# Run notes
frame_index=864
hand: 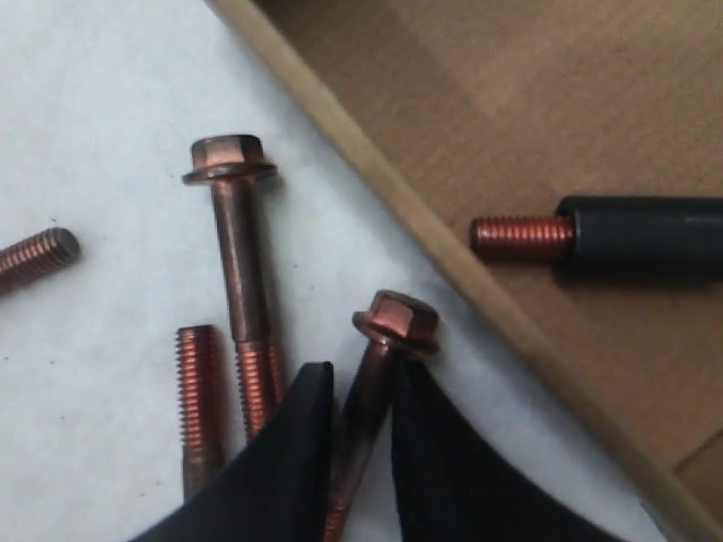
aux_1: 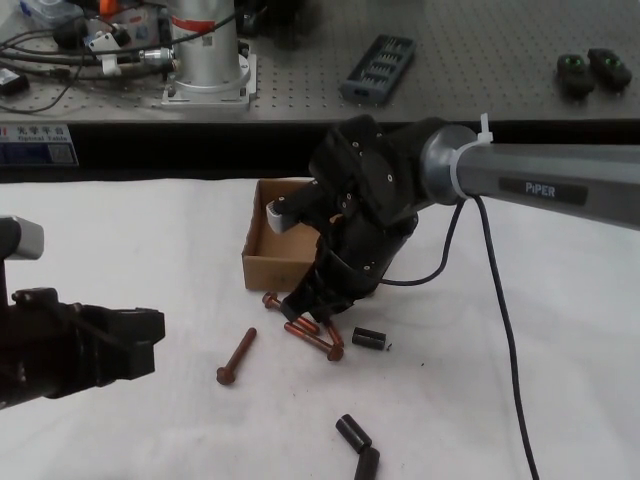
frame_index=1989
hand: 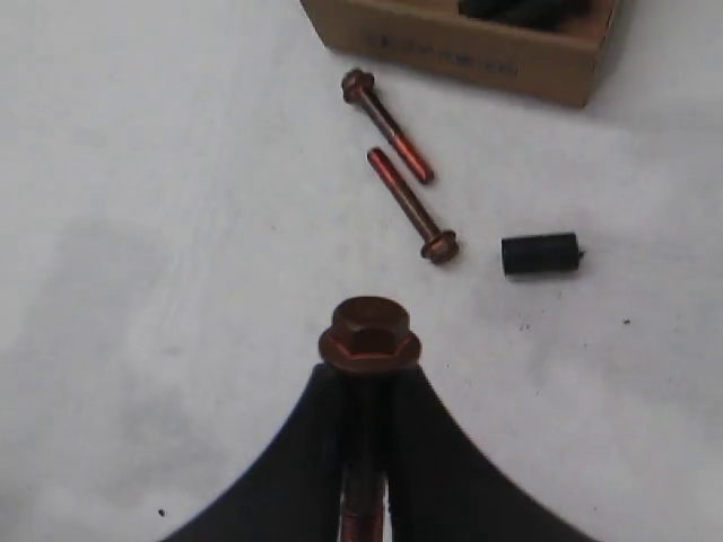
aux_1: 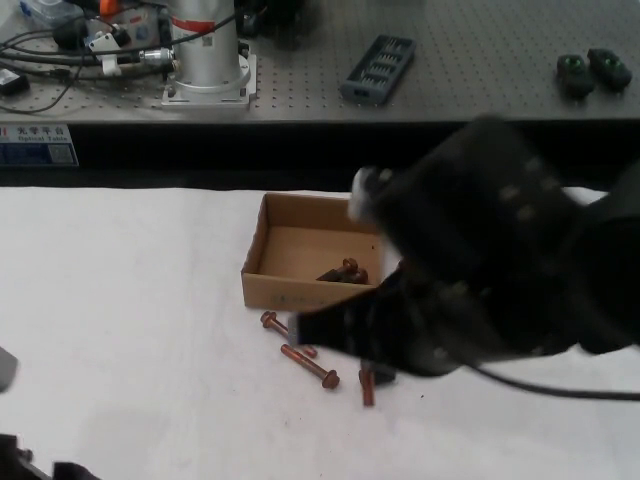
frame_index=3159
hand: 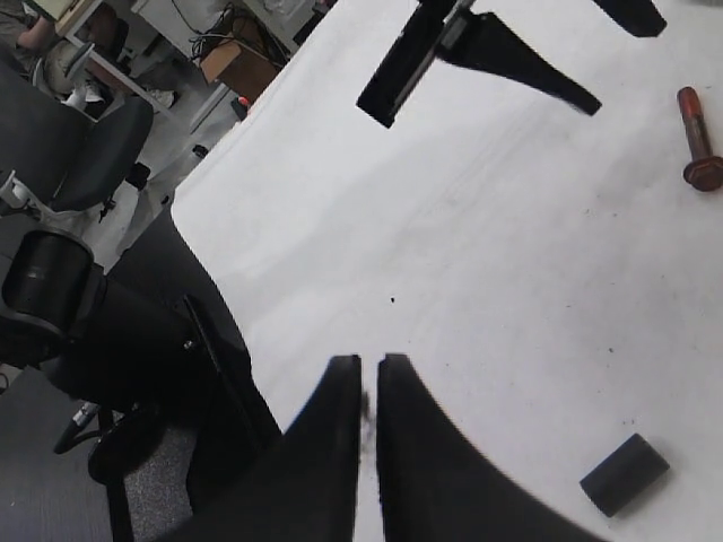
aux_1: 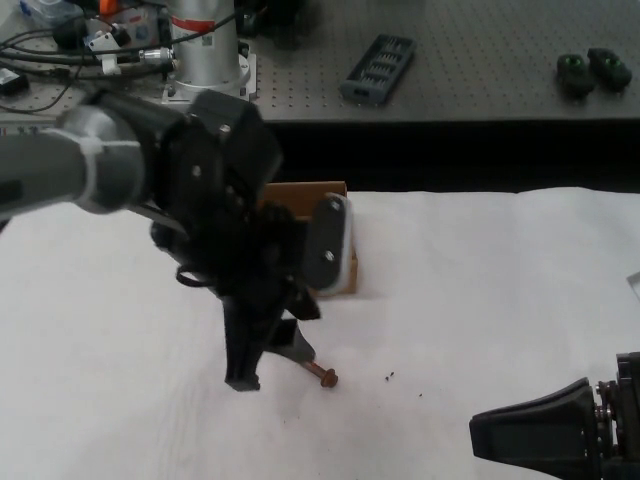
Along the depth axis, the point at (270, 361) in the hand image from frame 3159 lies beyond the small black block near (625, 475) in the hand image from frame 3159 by eight inches.
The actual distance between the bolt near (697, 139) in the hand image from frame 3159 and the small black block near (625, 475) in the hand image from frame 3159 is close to seven inches.
